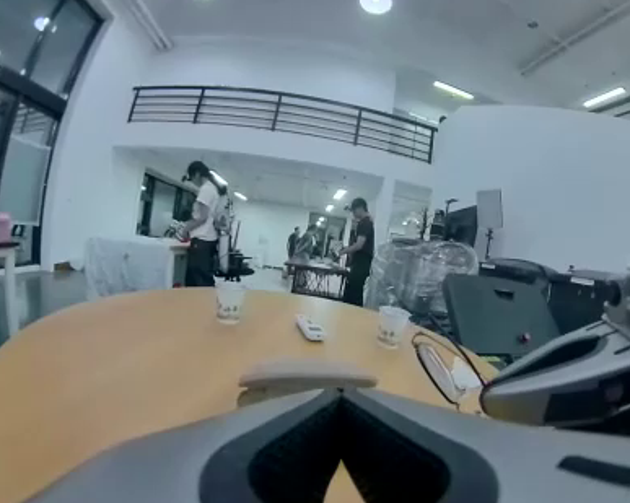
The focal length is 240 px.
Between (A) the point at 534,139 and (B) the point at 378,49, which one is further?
(B) the point at 378,49

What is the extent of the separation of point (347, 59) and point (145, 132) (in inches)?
155.80

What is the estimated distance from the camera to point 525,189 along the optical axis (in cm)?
191.8

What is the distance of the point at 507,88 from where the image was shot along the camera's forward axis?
3700mm

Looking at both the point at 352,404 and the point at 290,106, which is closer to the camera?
the point at 352,404

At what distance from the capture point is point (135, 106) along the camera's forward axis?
3919mm

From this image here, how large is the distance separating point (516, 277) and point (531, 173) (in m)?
1.344

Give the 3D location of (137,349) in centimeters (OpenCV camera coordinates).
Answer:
(-30.0, 15.9, 35.0)

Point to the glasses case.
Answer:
[308, 380]

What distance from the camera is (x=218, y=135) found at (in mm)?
3953

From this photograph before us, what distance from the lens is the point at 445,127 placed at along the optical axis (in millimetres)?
3460

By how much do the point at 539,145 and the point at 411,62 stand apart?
323.1 cm

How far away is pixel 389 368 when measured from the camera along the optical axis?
43.5cm

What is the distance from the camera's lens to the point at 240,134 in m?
3.949

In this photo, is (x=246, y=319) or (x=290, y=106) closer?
(x=246, y=319)

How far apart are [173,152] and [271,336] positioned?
487.5 cm

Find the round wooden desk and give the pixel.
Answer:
[85, 370]

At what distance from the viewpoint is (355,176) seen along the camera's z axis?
4130mm

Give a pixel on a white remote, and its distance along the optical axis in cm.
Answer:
(311, 328), 54.9 cm

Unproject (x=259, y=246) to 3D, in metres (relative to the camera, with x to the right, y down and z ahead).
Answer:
(-1.315, -0.121, 5.797)
